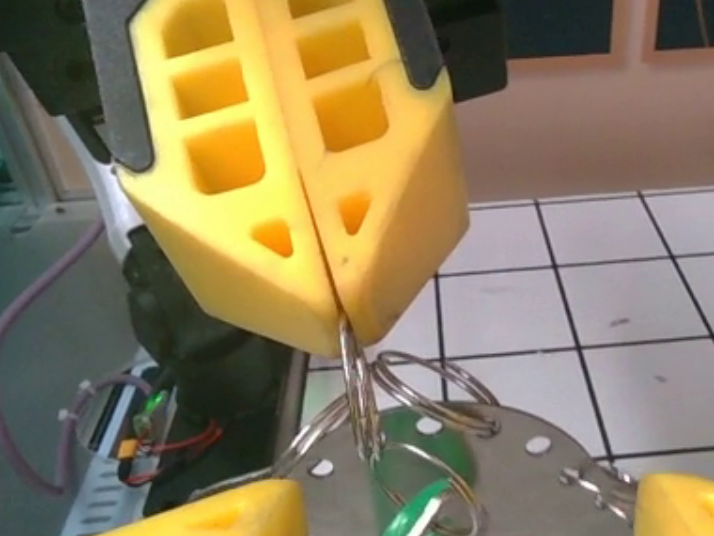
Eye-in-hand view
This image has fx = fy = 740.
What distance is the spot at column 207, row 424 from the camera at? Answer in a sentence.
The spot at column 207, row 424 has a depth from the camera of 20 inches.
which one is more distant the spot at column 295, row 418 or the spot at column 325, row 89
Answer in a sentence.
Between the spot at column 295, row 418 and the spot at column 325, row 89, the greater distance from the camera belongs to the spot at column 295, row 418.
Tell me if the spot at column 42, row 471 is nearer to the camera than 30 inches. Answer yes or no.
yes
